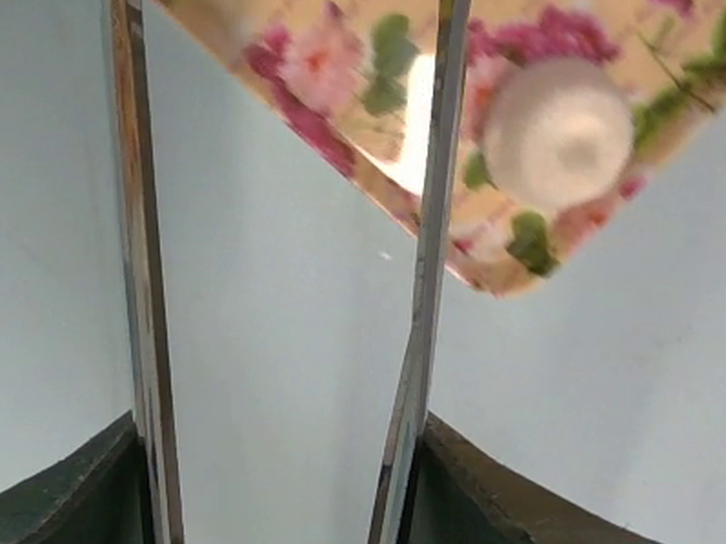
Operator: Robot, how far forward along the gripper's axis is the white cake from your fingertips? Reply in plain English.
Robot: 14.0 cm more.
Operator: Please say whether the white cake lies to the right of the robot's hand. Reply YES or NO.
Robot: YES
